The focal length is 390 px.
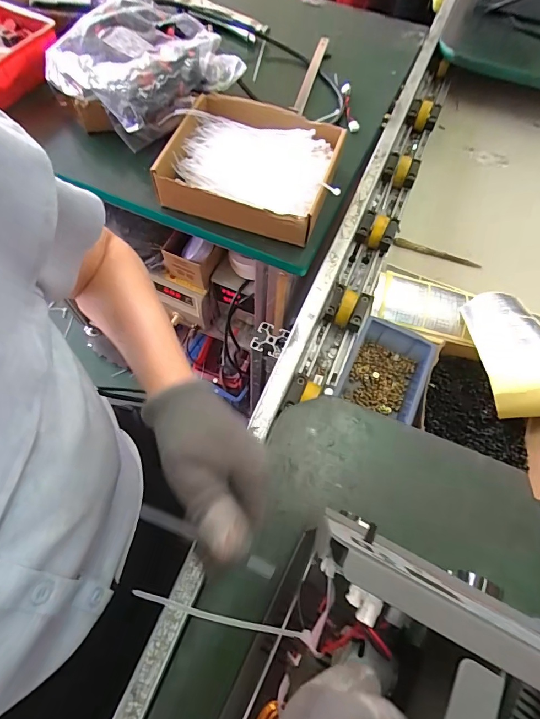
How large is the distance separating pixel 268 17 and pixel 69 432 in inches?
35.82

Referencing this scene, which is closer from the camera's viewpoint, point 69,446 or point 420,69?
point 69,446

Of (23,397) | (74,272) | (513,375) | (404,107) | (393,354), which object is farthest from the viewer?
(404,107)

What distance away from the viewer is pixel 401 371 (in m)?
0.525

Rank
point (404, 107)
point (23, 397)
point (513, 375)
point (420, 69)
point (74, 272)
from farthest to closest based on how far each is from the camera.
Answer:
point (420, 69)
point (404, 107)
point (513, 375)
point (74, 272)
point (23, 397)

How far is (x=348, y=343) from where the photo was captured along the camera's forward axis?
1.704 feet

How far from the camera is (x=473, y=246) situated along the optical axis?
0.808 m

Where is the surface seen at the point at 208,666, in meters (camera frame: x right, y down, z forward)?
(-0.050, 0.247, 0.317)

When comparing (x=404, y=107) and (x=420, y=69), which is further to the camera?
(x=420, y=69)

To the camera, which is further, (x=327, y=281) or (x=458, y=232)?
(x=458, y=232)

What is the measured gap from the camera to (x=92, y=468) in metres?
0.243

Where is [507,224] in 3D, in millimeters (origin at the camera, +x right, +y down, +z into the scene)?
(466, -266, 772)

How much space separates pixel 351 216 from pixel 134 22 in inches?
17.17

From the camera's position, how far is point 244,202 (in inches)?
18.96

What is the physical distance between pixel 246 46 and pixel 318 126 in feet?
1.055

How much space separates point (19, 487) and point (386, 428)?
12.71 inches

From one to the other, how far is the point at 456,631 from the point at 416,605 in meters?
0.020

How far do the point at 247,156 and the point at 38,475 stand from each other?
48.2cm

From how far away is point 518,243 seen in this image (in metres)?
0.761

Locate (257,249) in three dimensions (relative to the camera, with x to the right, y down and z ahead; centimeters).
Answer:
(-1.7, -14.6, 51.6)

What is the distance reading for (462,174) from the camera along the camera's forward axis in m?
0.785

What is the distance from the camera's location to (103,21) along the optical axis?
0.576 meters

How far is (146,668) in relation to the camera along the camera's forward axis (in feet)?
1.049
